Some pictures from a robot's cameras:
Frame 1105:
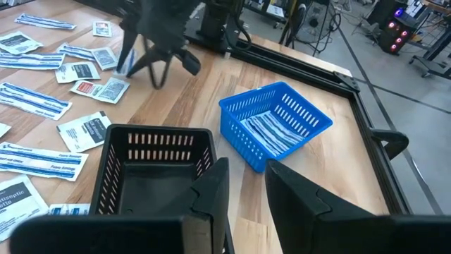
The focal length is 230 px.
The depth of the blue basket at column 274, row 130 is 38.7 cm.
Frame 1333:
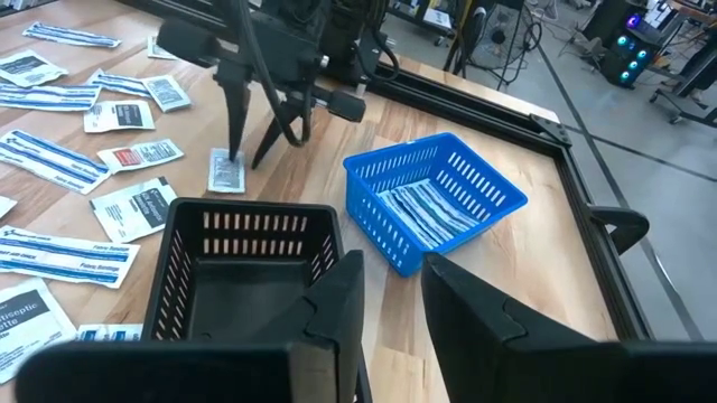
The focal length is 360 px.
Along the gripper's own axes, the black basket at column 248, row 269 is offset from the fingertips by 9.7 cm left, 9.1 cm down and 14.8 cm forward.
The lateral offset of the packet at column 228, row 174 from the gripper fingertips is 13.6 cm left.
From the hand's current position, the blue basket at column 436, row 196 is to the right.
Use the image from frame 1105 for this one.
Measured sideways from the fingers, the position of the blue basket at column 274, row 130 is 7.1 cm right.
